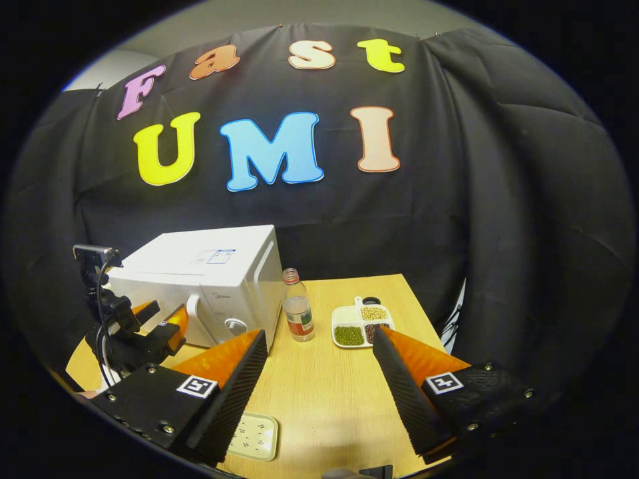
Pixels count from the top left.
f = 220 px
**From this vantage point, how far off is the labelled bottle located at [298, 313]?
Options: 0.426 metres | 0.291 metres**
0.426 metres

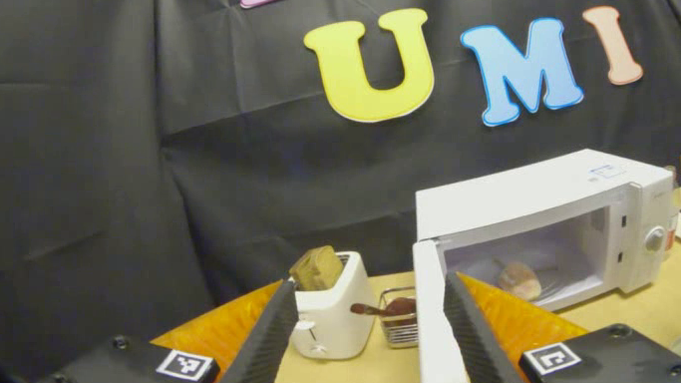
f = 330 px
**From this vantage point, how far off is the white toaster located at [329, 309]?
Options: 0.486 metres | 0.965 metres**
0.486 metres

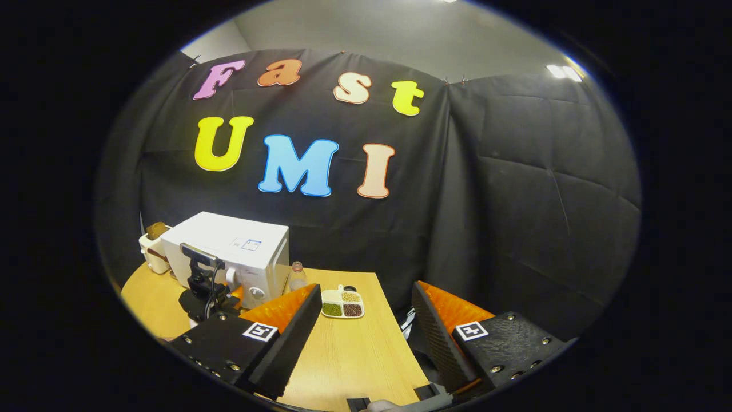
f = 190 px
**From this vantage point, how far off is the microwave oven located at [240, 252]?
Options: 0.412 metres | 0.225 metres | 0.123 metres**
0.412 metres

